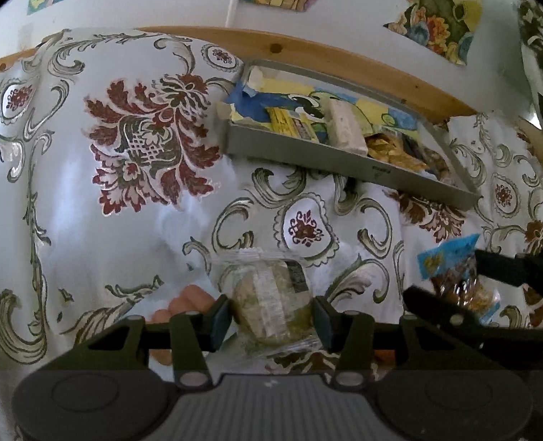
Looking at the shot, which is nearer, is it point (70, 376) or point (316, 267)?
point (70, 376)

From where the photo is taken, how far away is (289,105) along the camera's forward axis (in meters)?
0.372

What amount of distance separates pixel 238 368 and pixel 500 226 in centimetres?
41.7

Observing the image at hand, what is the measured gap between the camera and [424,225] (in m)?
0.269

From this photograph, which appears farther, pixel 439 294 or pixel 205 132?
pixel 205 132

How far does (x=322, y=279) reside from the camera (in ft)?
0.704

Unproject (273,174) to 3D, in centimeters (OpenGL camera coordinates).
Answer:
(0.2, 5.0, -28.7)

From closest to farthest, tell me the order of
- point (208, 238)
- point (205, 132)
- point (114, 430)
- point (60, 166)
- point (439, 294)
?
point (114, 430) < point (439, 294) < point (60, 166) < point (208, 238) < point (205, 132)

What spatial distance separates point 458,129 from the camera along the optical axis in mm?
386

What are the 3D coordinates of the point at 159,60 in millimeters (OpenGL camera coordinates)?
(-135, 198, -261)

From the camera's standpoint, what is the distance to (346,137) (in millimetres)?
292

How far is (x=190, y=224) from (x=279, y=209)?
0.084 meters

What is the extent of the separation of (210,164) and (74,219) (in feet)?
0.480

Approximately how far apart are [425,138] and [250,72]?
340mm

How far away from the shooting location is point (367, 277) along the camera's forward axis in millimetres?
222

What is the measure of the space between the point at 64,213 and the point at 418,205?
0.358 metres

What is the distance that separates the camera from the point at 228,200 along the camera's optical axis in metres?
0.264

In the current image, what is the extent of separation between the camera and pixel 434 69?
456 millimetres

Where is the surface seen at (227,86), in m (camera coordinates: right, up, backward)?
(-0.057, 0.176, -0.313)

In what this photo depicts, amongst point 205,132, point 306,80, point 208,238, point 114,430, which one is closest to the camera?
point 114,430

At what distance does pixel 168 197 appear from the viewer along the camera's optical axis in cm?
22.5

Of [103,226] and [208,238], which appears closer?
[103,226]

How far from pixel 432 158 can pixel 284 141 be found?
253 mm
